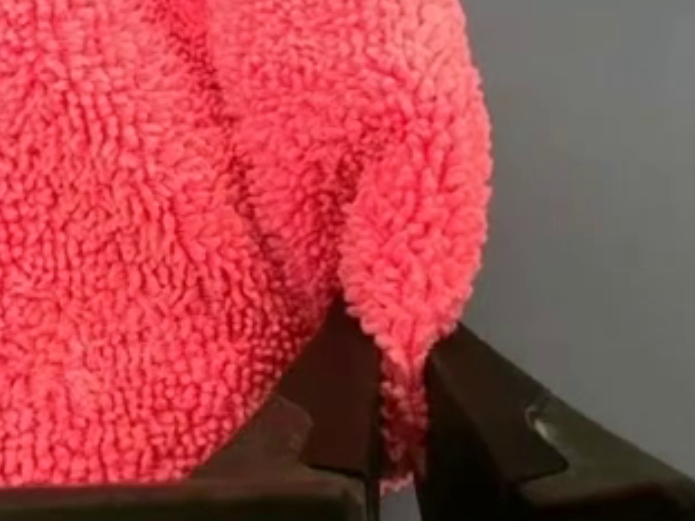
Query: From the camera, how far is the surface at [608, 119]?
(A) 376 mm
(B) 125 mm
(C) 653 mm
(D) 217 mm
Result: B
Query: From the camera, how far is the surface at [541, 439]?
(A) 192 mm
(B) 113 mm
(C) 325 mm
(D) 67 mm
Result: D
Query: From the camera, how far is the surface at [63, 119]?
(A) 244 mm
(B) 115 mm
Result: B
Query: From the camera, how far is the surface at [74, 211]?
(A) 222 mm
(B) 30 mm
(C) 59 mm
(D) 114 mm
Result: D
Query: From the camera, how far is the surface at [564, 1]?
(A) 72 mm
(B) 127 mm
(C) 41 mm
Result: B
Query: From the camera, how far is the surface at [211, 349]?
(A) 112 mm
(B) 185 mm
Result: A
